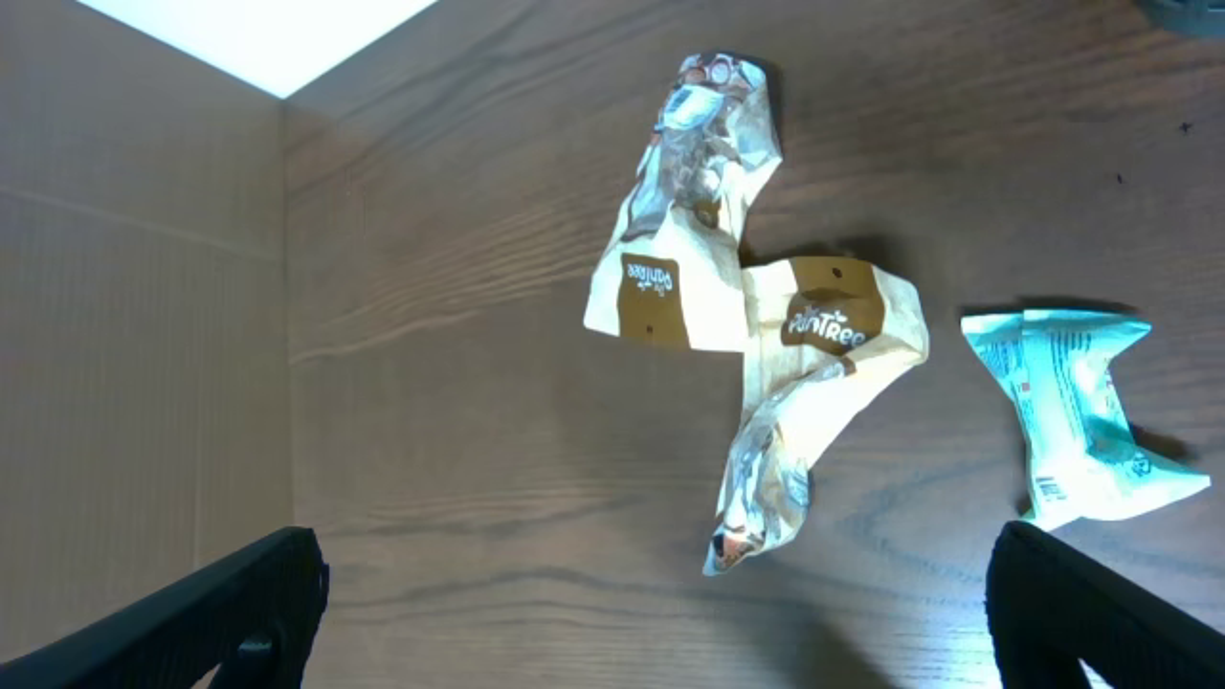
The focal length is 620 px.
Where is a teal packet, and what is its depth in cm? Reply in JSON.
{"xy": [1044, 347], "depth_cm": 32.4}
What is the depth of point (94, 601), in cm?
52.3
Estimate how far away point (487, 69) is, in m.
0.607
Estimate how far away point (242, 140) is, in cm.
72.6
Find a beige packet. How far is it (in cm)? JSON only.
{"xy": [665, 299], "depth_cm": 43.9}
